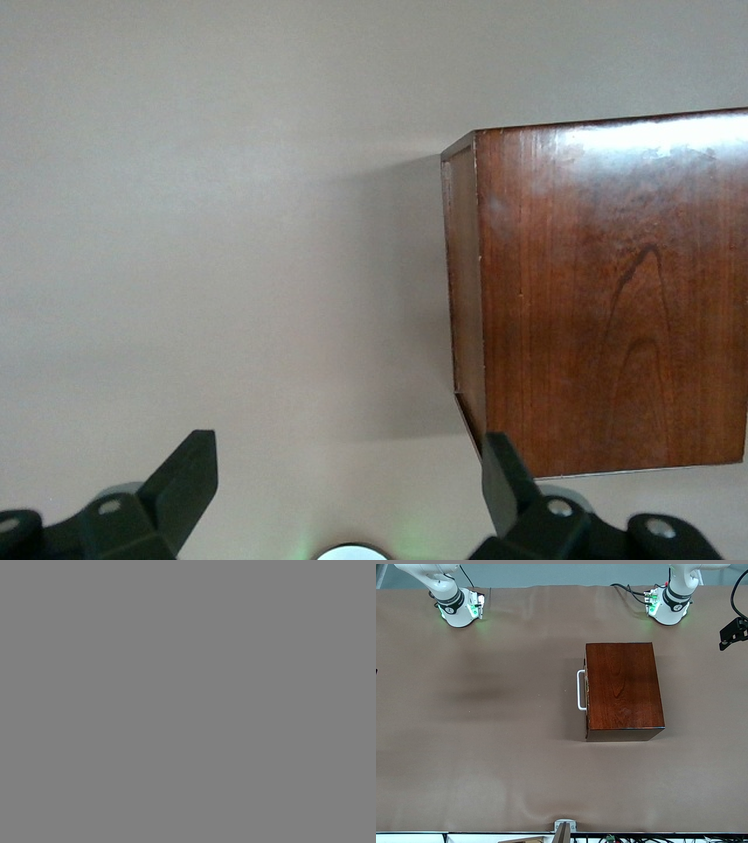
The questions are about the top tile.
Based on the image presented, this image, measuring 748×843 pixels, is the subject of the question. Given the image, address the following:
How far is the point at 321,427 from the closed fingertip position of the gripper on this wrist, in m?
0.541

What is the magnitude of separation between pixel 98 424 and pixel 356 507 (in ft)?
1.354

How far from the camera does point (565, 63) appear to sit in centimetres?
58.3

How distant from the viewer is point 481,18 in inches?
22.58

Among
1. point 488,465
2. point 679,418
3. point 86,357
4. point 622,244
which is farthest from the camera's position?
point 86,357

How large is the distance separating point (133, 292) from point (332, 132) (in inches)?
14.19

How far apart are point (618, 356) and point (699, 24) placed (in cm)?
46.1

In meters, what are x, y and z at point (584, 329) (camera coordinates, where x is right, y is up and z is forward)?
(0.195, -0.042, 0.427)

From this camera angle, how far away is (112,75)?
58.9cm

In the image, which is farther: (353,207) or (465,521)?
(465,521)

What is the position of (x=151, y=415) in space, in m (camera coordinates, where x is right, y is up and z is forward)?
(-0.340, -0.195, 0.675)

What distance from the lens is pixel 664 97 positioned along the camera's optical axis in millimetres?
589

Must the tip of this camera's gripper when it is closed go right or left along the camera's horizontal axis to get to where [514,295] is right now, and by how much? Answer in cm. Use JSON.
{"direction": "right", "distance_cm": 13.8}

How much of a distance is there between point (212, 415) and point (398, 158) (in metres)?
0.463

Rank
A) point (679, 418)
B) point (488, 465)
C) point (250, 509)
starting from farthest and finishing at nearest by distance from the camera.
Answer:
point (250, 509) → point (679, 418) → point (488, 465)

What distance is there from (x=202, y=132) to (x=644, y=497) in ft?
2.771

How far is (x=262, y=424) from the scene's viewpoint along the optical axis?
677 mm

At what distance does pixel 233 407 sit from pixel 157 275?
0.726 ft

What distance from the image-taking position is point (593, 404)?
44.2 centimetres

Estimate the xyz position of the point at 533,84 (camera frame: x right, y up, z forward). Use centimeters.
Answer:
(20.3, 26.2, 58.8)

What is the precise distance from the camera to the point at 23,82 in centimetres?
59.0

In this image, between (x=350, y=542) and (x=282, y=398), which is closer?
(x=282, y=398)

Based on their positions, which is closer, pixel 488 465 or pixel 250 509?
pixel 488 465

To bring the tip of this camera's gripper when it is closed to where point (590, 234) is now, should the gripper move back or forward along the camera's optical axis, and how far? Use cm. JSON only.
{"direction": "forward", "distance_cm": 24.7}

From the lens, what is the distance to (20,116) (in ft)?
1.964

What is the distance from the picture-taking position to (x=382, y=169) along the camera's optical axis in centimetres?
60.8

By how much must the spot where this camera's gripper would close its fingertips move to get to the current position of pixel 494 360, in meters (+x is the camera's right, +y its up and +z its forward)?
(0.123, -0.011, 0.270)
